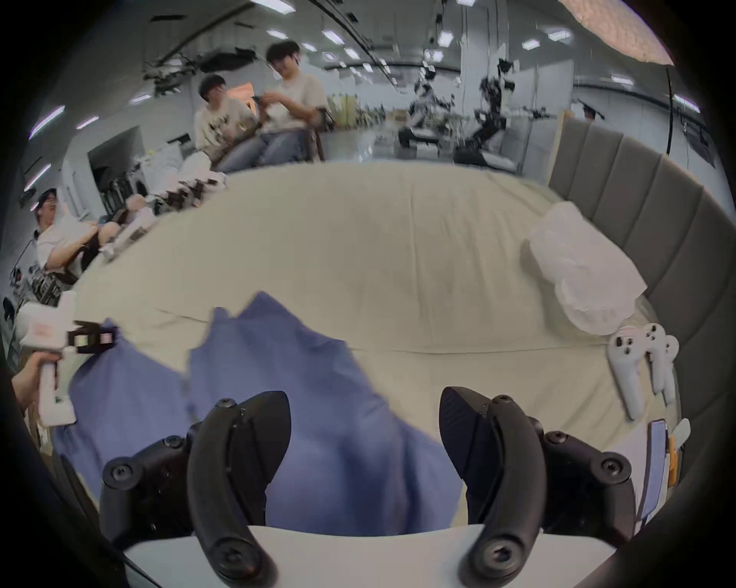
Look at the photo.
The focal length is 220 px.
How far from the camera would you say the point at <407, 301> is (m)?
0.24 m

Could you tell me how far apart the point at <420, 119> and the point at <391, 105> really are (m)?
2.61 m

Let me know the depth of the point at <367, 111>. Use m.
4.51 m

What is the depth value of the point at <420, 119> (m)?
2.84 m

